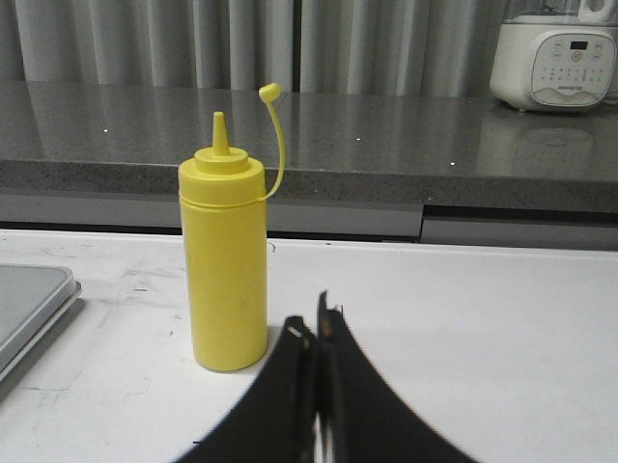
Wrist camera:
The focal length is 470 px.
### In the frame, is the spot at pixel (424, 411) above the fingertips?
no

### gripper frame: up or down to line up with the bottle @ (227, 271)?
down

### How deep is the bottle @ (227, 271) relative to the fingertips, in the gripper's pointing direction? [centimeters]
21.0

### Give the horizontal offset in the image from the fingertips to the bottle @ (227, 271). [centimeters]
left: 6.1

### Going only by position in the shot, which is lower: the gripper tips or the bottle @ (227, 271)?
the gripper tips

